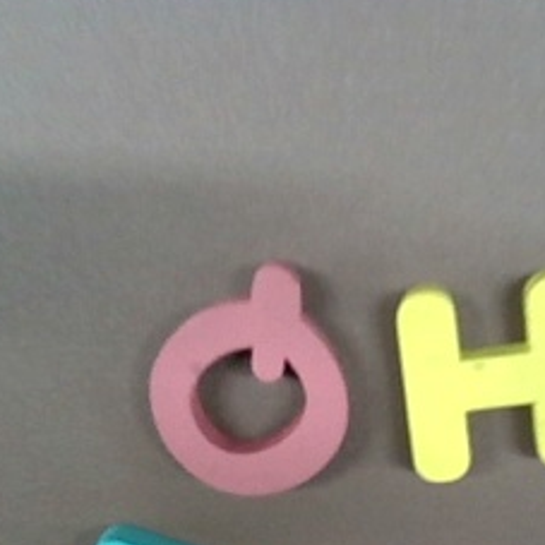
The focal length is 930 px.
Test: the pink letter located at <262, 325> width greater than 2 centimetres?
Yes.
